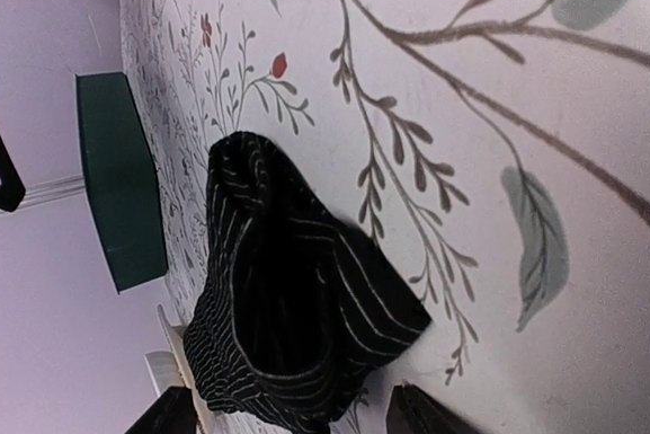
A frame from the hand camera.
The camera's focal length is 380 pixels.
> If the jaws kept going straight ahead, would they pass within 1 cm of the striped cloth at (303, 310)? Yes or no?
No.
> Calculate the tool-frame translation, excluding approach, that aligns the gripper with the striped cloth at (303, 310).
0.2 cm right, then 2.4 cm up.
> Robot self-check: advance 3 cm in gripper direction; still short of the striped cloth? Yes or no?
No.
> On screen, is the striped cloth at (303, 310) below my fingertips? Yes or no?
No.
